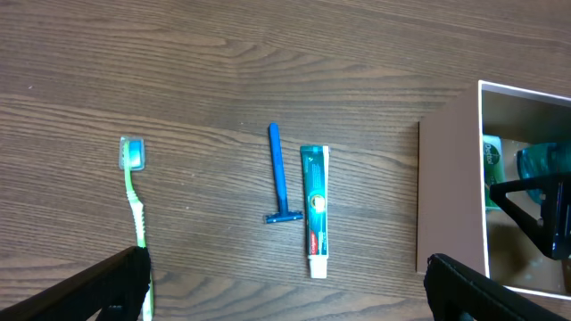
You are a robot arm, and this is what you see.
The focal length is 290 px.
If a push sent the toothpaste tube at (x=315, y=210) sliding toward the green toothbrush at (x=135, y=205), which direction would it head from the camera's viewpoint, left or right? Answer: Left
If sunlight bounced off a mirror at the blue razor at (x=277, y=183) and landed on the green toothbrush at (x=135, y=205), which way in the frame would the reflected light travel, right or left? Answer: Left
